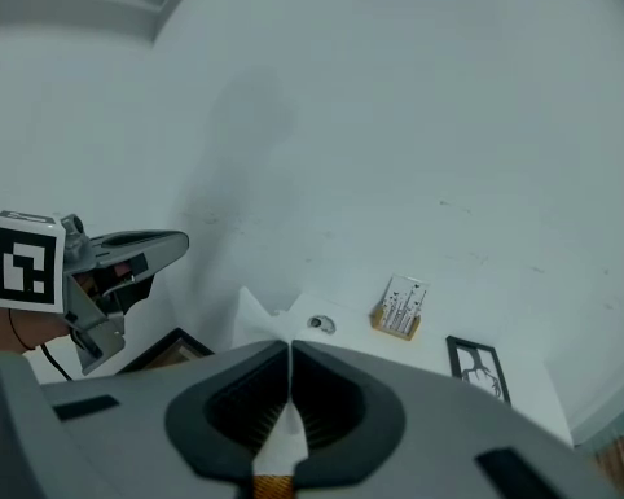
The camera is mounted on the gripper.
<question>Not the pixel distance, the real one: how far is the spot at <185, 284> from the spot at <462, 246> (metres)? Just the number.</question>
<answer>0.948</answer>
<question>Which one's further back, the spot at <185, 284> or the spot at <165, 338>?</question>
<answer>spot at <165, 338></answer>
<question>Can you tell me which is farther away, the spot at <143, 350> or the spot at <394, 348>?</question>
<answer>spot at <143, 350></answer>
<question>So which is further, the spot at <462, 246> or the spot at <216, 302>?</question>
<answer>spot at <216, 302></answer>
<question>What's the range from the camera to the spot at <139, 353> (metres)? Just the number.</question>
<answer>0.713</answer>
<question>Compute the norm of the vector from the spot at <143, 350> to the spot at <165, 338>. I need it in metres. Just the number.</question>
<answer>0.140</answer>
